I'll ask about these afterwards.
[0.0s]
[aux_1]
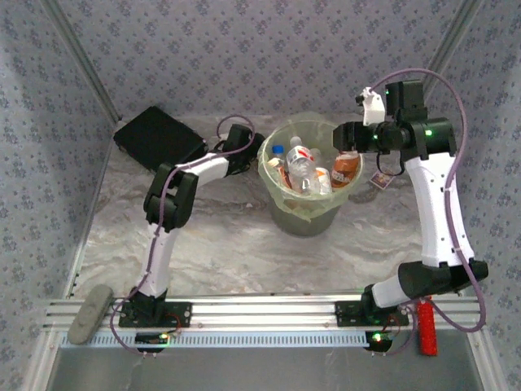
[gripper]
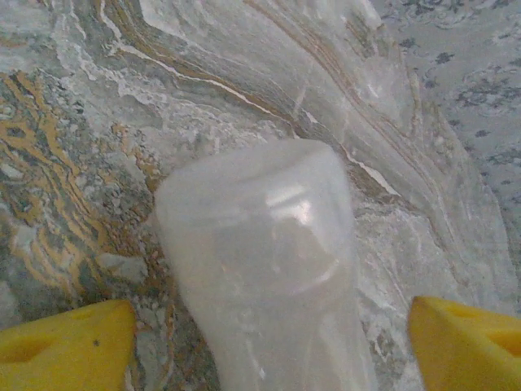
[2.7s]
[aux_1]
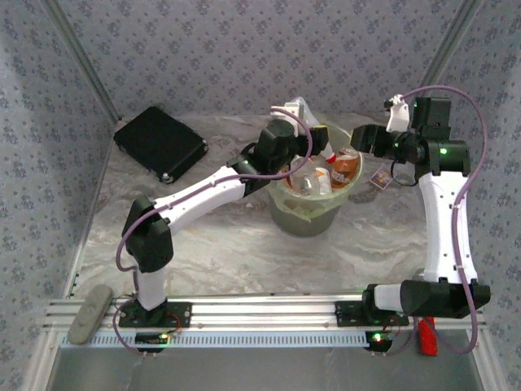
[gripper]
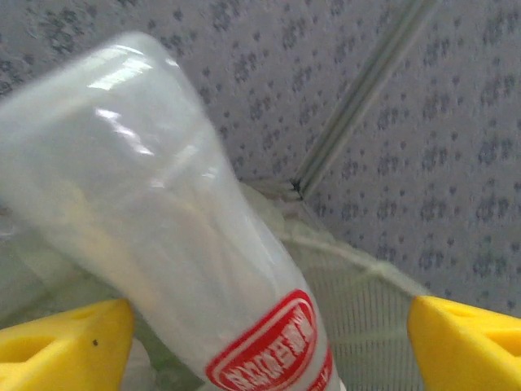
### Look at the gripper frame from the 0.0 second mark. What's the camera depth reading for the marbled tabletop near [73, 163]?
About 94 mm.

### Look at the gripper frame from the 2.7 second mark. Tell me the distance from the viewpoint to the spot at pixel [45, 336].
About 70 mm.

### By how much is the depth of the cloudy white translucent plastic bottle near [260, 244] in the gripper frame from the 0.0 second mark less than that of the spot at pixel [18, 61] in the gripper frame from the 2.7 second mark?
266 mm.

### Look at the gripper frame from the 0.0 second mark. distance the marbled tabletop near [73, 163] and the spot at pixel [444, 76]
About 301 mm.

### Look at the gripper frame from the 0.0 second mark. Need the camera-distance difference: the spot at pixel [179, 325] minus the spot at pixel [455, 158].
About -201 mm.

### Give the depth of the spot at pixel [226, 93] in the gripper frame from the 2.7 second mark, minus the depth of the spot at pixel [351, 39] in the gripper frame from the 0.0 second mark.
297 mm.

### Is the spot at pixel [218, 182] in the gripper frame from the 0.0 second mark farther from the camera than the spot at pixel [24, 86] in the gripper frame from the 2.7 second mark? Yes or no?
No.

